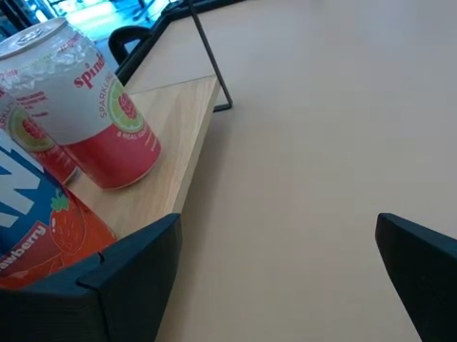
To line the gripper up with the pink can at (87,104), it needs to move 12.2 cm left.
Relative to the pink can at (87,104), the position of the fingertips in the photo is lower.
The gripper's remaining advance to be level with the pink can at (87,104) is 11.4 cm.
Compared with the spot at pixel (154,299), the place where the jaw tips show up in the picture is higher.
